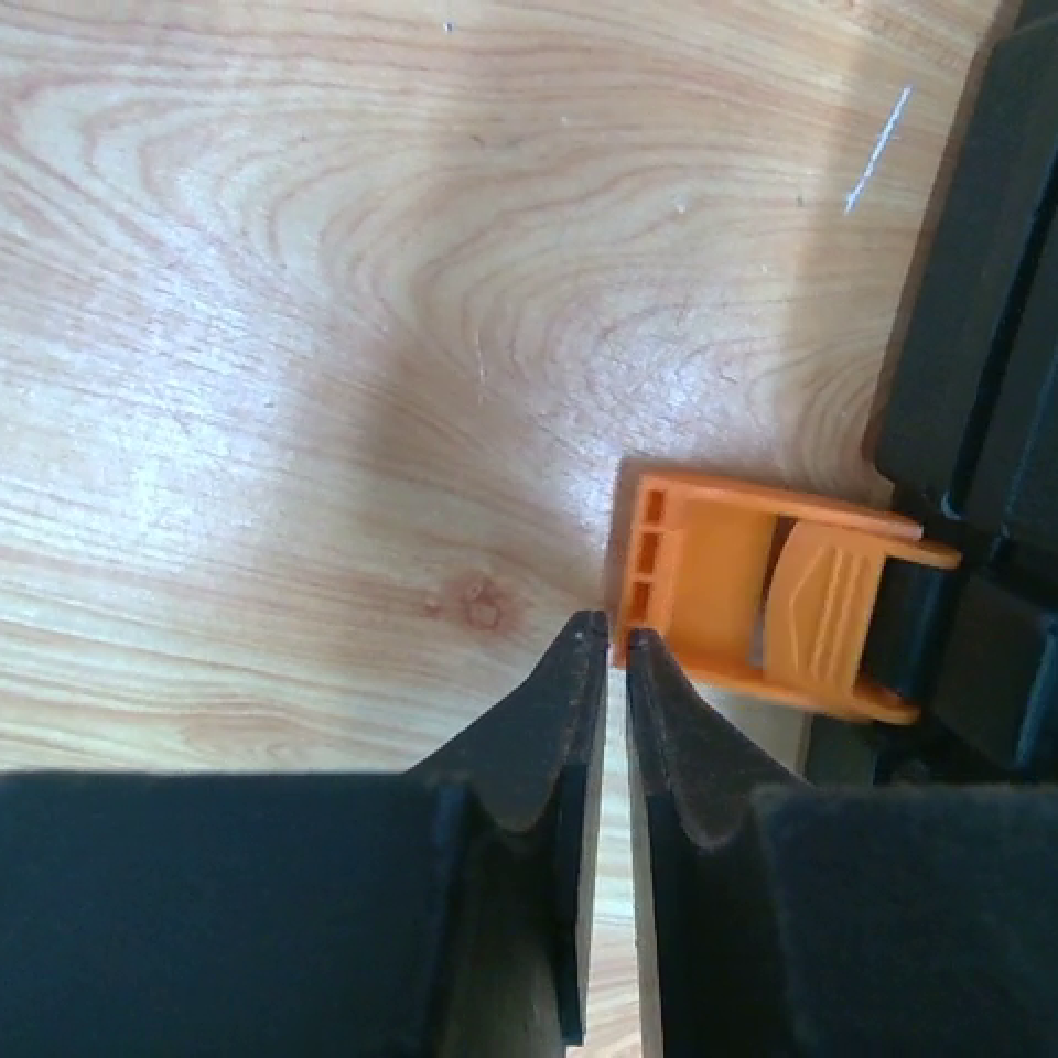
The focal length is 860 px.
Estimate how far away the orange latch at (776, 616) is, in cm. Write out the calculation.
Physical size ≈ 3.6 cm
Edge pixels: (758, 695), (805, 494)
Apparent size = √((805 - 758)² + (695 - 494)²) = 206 px
Distance from the camera = focal length × physical size / apparent size = 860 × 3.6 / 206 = 15.0 cm
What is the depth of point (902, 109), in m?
0.14
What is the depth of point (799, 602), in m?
0.15
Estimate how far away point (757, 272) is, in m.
0.15
